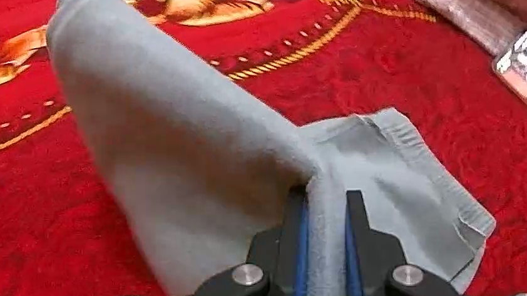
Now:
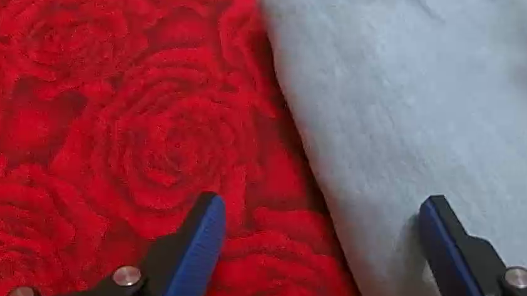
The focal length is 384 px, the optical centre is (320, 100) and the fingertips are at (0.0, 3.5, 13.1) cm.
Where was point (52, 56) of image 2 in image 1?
out of view
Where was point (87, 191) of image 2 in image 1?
out of view
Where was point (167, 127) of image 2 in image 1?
[84, 265]
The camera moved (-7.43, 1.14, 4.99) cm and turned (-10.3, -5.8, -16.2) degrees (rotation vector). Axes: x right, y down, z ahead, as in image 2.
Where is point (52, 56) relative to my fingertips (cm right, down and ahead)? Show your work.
In image 1: out of view, so can't triangulate
Estimated depth ≈ 16.0 cm
Right of the camera ≈ -13.6 cm
Down from the camera ≈ -2.2 cm
Offset = (right, down, depth) − fingertips = (-13.6, -2.2, 16.0) − (0.0, 3.5, 13.1) = (-13.6, -5.7, 2.9) cm
Between the fingers? no
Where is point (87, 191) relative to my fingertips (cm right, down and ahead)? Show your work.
In image 1: out of view, so can't triangulate
Estimated depth ≈ 13.6 cm
Right of the camera ≈ -9.7 cm
Down from the camera ≈ 3.8 cm
Offset = (right, down, depth) − fingertips = (-9.7, 3.8, 13.6) − (0.0, 3.5, 13.1) = (-9.7, 0.3, 0.5) cm
Between the fingers? no
